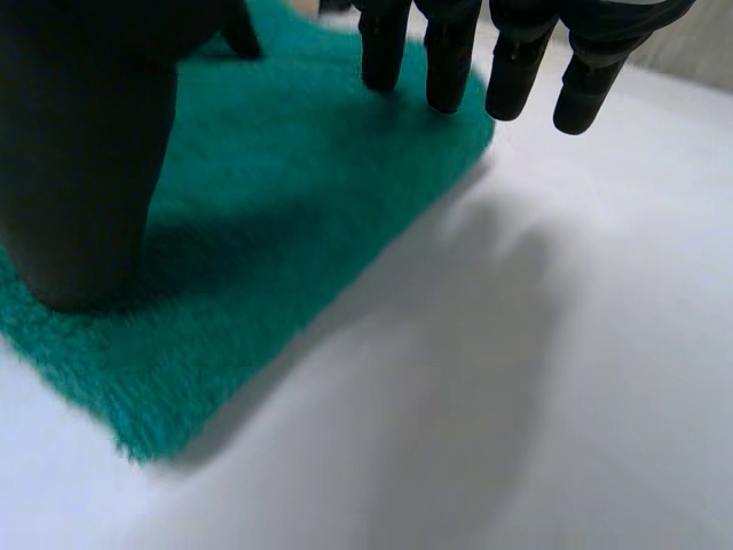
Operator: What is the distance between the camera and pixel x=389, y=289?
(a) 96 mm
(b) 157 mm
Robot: b
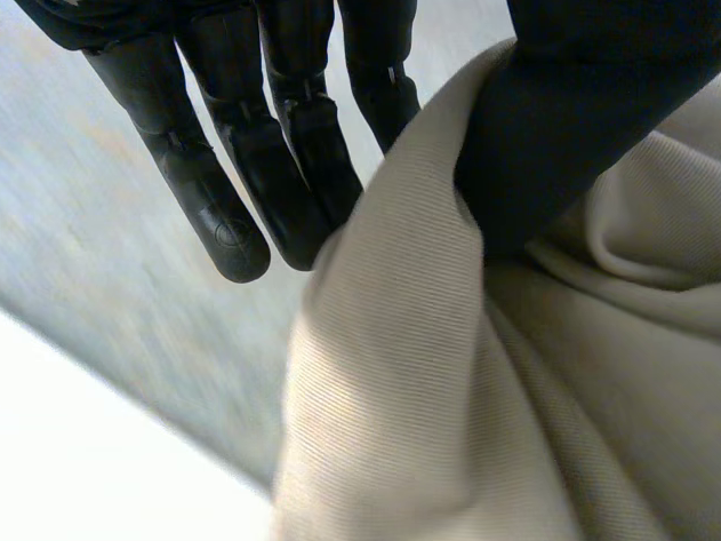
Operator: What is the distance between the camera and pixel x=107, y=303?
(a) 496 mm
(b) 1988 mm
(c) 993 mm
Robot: a
